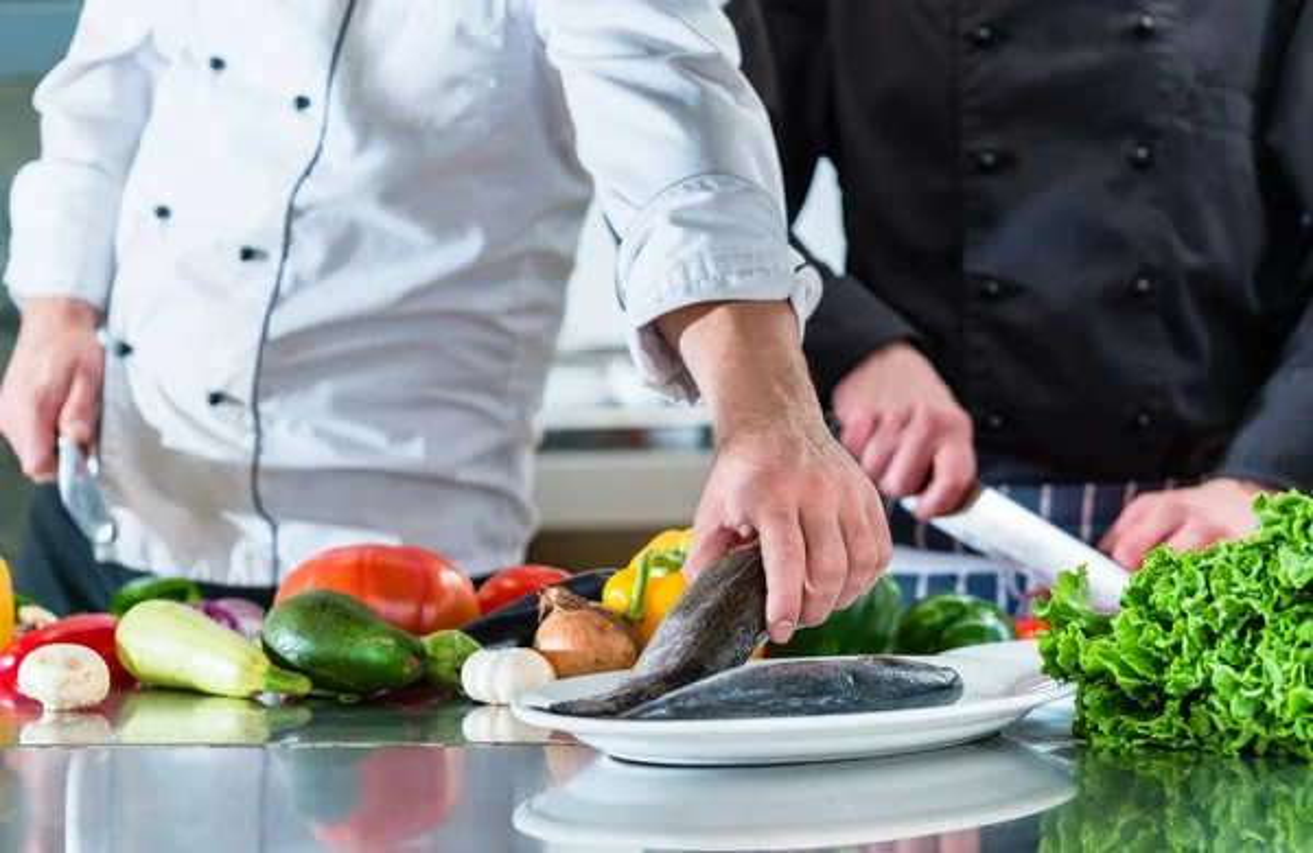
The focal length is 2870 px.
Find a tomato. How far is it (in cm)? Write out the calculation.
Location: (392, 585)
Edges: (296, 567), (478, 602)
Apparent span = √((478 - 296)² + (602 - 567)²) = 185 px
Real span ≈ 12.3 cm
Depth = focal length × real span / apparent span = 2870 × 12.3 / 185 = 190.8 cm
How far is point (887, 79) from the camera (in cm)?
256.1
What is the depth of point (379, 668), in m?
1.75
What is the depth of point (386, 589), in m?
1.90
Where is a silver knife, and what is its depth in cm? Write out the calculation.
Location: (1029, 543)
Edges: (902, 499), (1125, 587)
Apparent span = √((1125 - 902)² + (587 - 499)²) = 240 px
Real span ≈ 17.8 cm
Depth = focal length × real span / apparent span = 2870 × 17.8 / 240 = 212.9 cm
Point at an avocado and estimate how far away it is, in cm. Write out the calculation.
Location: (342, 644)
Edges: (265, 620), (423, 670)
Apparent span = √((423 - 265)² + (670 - 620)²) = 166 px
Real span ≈ 10.1 cm
Depth = focal length × real span / apparent span = 2870 × 10.1 / 166 = 174.6 cm
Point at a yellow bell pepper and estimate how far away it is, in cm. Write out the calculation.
Location: (653, 585)
Edges: (640, 650), (679, 530)
Apparent span = √((679 - 640)² + (650 - 530)²) = 126 px
Real span ≈ 8.2 cm
Depth = focal length × real span / apparent span = 2870 × 8.2 / 126 = 186.8 cm
